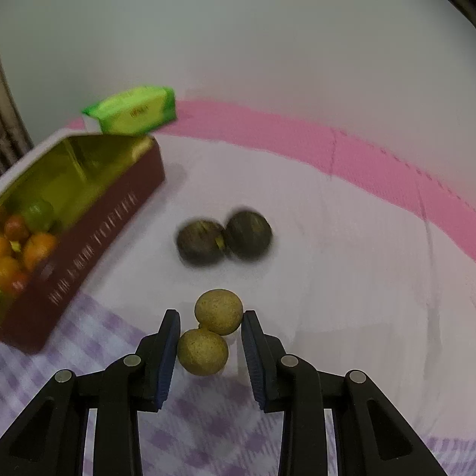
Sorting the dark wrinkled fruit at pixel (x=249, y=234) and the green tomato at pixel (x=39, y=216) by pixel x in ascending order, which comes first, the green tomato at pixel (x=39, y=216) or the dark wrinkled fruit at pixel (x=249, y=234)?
the green tomato
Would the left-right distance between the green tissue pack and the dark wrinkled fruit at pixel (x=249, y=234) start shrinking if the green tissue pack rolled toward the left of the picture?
no
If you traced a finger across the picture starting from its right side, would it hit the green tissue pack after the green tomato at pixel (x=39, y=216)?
no
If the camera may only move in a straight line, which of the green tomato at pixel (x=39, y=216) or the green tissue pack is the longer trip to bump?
the green tissue pack
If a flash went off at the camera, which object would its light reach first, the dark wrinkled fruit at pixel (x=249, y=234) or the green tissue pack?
the dark wrinkled fruit
